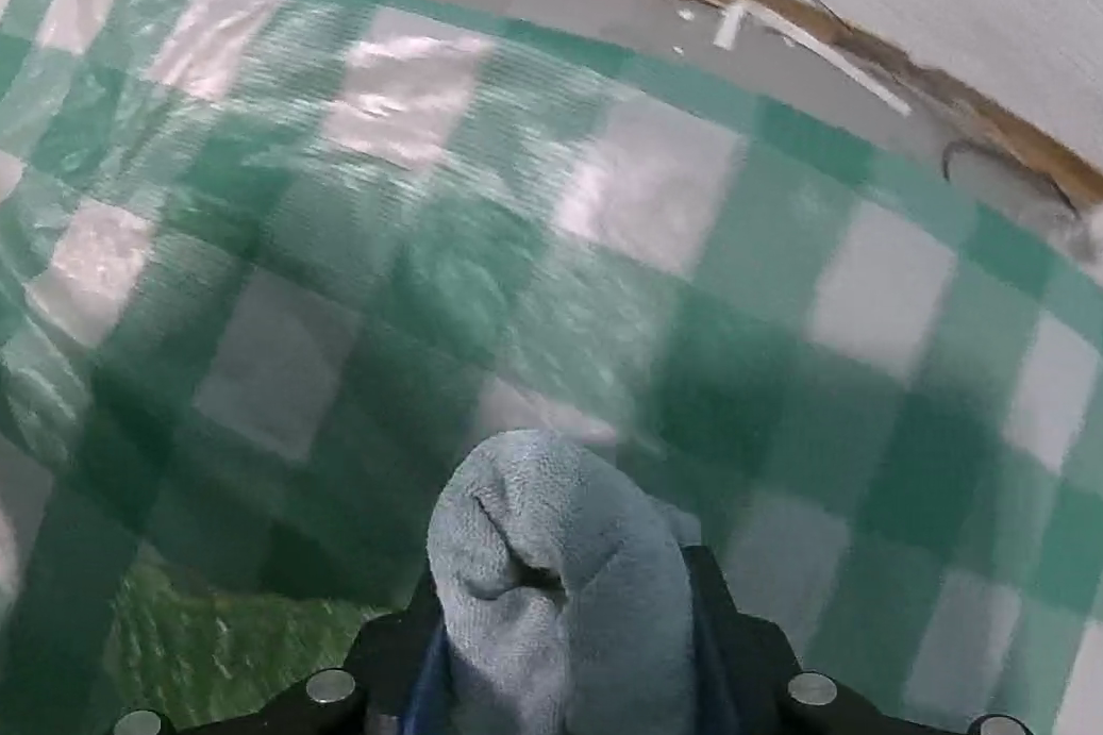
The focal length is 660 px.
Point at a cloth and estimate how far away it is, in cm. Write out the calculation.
Position in the image: (560, 573)
Edges: (449, 642), (690, 607)
Size in the image = sqrt((690 - 449)**2 + (642 - 607)**2) = 244 px
True size ~ 3.5 cm
Depth = focal length * true size / size in the image = 660 * 3.5 / 244 = 9.5 cm
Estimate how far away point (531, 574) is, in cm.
9.1
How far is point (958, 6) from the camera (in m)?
0.496
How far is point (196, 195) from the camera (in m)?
0.132
